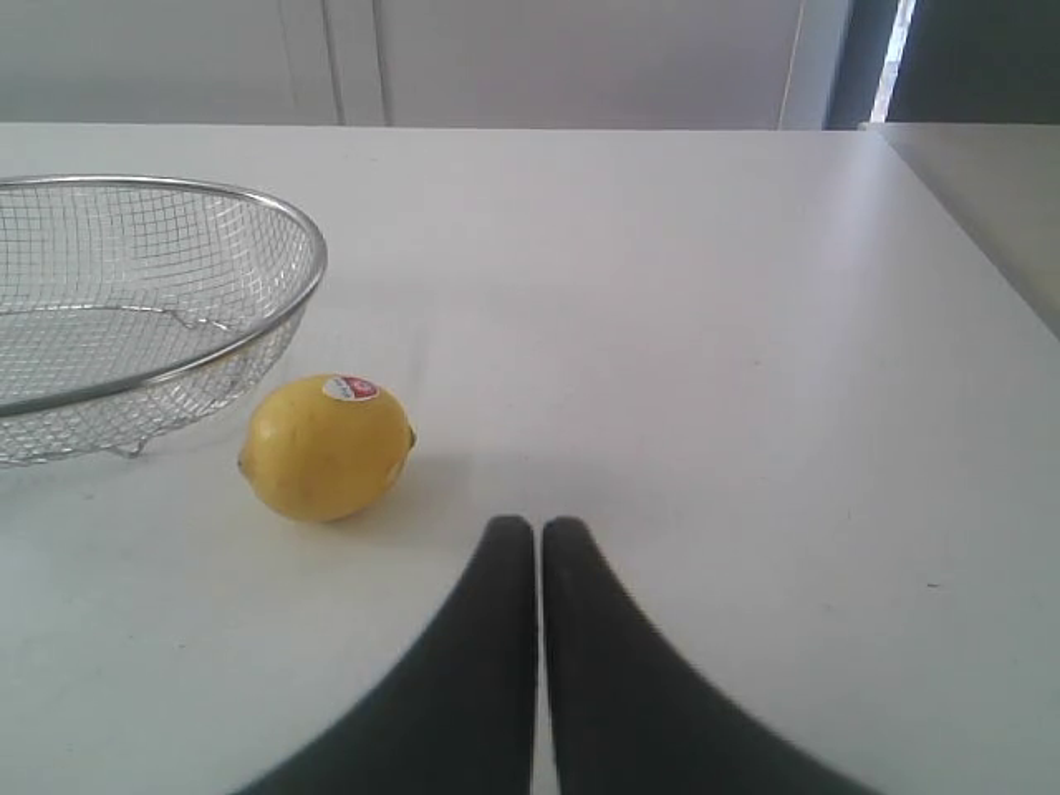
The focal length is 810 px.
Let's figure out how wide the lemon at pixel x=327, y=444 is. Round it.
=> 0.06 metres
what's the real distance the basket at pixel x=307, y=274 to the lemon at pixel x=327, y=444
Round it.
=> 0.11 metres
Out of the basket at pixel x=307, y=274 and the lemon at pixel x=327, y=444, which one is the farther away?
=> The basket
